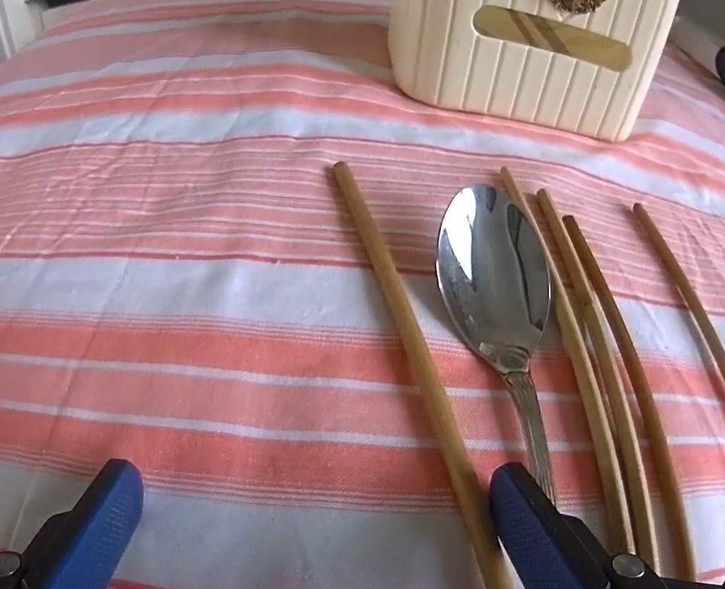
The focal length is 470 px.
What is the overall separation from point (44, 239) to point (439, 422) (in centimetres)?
16.3

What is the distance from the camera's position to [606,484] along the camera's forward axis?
0.380ft

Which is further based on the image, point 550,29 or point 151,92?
point 151,92

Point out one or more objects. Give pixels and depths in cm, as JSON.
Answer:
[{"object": "cream ribbed plastic utensil holder", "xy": [535, 39], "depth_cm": 21.8}, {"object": "polished steel spoon", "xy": [501, 299], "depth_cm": 14.6}, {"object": "pink-and-white striped tablecloth", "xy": [86, 307], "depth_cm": 13.9}]

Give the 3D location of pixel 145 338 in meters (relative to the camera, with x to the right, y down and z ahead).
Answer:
(-0.067, 0.013, 0.134)

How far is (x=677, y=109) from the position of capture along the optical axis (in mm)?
333

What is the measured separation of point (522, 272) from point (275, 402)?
0.088m

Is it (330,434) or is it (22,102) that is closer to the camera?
(330,434)

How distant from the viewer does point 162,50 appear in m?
0.285

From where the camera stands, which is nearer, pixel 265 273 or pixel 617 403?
pixel 617 403

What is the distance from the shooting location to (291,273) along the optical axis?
158mm

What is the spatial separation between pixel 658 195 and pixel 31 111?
1.243 feet

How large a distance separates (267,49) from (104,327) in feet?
0.772

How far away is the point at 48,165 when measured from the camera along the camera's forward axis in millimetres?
191

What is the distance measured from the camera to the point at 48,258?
0.152 meters

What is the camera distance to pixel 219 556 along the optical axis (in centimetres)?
9.7

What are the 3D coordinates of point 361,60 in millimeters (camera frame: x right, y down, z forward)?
(3, -155, 286)

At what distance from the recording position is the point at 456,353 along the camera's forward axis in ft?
0.473
